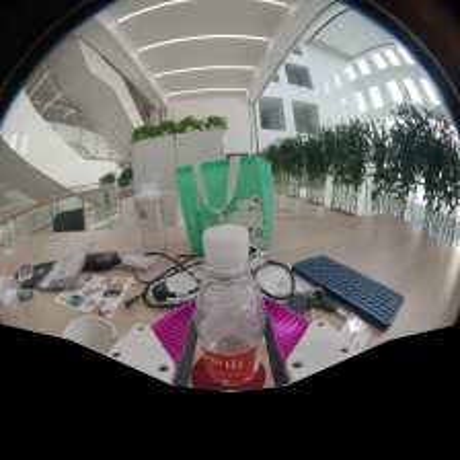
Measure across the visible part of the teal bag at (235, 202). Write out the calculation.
True size ≈ 24.4 cm
Edge pixels: (181, 206), (269, 201)
Apparent size = √((269 - 181)² + (206 - 201)²) = 88 px
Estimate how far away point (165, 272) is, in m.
0.389
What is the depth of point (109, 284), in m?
0.339
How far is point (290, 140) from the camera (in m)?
3.525
